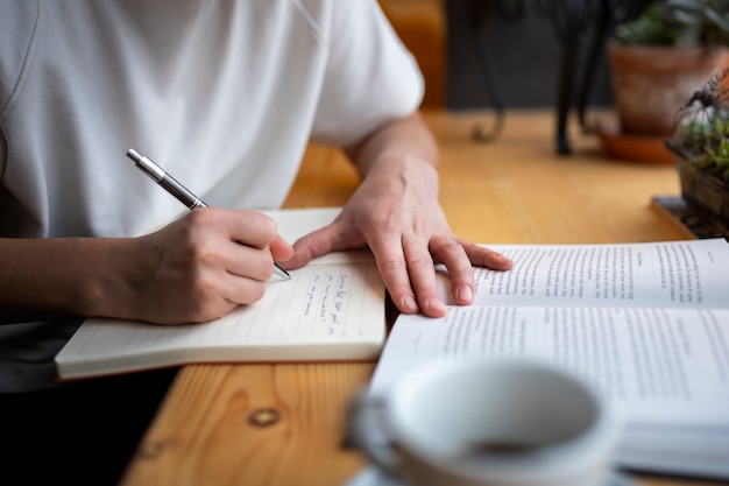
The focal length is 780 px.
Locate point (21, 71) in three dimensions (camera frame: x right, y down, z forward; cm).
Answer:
(-32, -16, 71)

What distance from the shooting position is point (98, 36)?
0.78 m

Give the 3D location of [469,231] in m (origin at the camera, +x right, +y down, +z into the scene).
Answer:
(0.12, -0.01, 0.89)

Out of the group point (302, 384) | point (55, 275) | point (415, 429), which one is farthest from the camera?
point (55, 275)

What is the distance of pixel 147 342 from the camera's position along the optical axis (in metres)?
0.57

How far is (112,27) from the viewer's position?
778 millimetres

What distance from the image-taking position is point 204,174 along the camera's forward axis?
0.90m

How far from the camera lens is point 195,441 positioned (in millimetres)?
465

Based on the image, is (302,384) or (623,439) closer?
(623,439)

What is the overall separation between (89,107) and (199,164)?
14 centimetres

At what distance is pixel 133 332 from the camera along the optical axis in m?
0.59

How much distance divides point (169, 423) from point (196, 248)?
0.15m

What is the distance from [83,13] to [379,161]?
35cm

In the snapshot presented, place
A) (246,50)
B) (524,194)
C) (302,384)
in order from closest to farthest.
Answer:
(302,384) < (246,50) < (524,194)

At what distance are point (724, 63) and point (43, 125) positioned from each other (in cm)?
98

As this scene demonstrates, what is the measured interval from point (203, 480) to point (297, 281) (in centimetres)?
27

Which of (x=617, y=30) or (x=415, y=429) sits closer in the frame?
(x=415, y=429)

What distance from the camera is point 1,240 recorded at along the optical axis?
655 millimetres

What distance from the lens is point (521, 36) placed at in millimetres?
1683

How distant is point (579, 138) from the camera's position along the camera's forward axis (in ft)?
4.62

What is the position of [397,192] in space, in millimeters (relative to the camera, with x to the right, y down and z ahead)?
(34, -51, 795)

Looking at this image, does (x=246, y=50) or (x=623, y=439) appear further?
(x=246, y=50)

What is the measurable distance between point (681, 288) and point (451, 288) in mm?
184
